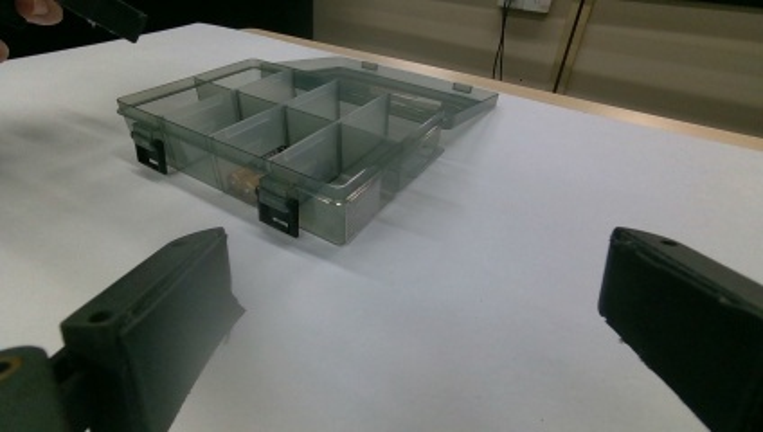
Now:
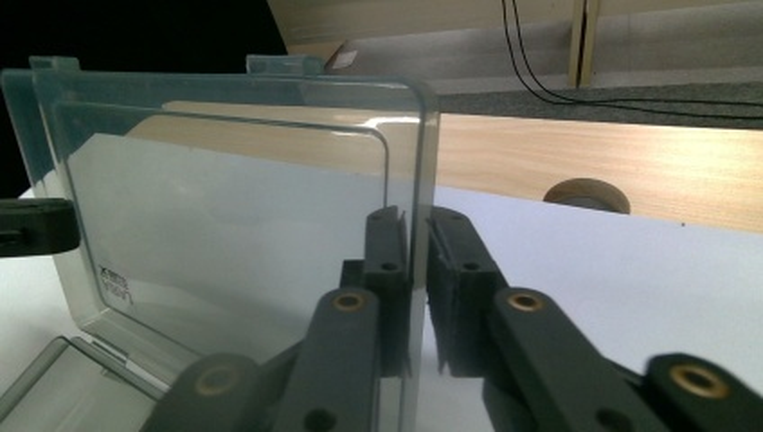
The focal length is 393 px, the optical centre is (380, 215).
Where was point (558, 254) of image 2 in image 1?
[523, 110]
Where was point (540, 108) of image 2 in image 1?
hidden
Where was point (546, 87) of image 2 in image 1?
hidden
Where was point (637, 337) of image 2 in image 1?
[555, 132]
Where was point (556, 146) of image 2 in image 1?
[526, 95]
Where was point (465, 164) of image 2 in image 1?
hidden
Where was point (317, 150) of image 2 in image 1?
out of view
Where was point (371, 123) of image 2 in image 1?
out of view
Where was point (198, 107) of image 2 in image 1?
out of view
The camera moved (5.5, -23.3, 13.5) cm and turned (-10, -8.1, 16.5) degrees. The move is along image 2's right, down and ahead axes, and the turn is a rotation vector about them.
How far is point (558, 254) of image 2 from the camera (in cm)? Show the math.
In image 1: (523, 110)
Lens distortion: small
With the camera's turn undone = (523, 110) rotated by (10, 8.1, -16.5) degrees = (551, -28)
Disparity in y = -28 - 254 = -282 px
Pixels from centre = -28 - 215 = -243 px
Depth = (focal length * move down - pixels from centre * move ahead) / disparity = (393 * (-23.3) - (-243) * 13.5) / (-282) = (-9156.9 - (-3280.5)) / (-282) = -5876.4 / (-282) = 20.8 cm
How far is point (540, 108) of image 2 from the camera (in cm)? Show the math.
In image 1: hidden, so can't triangulate
Depth by eye: about 137.5 cm
